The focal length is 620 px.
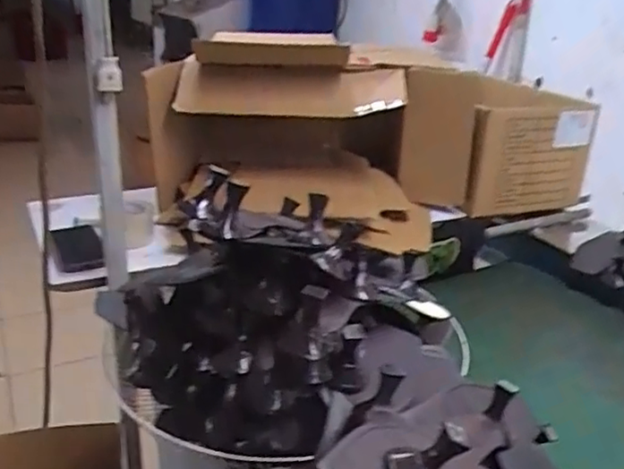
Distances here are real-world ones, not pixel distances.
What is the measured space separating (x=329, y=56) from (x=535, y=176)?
0.49 metres

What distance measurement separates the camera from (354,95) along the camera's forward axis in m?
1.08

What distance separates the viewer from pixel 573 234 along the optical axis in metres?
1.27

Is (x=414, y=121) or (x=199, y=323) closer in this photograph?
(x=199, y=323)

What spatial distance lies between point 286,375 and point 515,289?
0.69 metres

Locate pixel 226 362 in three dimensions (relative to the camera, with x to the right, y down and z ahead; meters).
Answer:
(-0.083, 0.124, 0.596)

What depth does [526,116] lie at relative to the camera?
1.22 meters

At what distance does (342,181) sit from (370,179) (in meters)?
0.08

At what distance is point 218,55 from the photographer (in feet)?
3.82

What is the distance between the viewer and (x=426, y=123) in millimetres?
1190

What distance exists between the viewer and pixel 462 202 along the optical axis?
4.091 ft

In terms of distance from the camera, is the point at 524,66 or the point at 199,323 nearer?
the point at 199,323

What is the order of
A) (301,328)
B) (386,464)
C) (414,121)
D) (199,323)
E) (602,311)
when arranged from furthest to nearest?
(414,121)
(602,311)
(199,323)
(301,328)
(386,464)

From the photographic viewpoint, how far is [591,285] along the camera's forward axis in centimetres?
111.4

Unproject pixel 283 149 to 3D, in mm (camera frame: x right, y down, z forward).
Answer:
(-63, -187, 1347)

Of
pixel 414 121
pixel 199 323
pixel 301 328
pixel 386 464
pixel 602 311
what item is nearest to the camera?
pixel 386 464

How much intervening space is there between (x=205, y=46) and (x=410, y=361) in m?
0.77

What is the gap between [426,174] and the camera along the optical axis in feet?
3.98

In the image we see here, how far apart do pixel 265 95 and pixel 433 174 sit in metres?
0.36

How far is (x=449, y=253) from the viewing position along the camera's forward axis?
1167 millimetres

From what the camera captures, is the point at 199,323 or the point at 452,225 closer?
the point at 199,323

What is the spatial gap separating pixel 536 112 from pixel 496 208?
8.05 inches

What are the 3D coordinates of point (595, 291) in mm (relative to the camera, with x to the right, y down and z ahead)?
(510, 102, 1105)
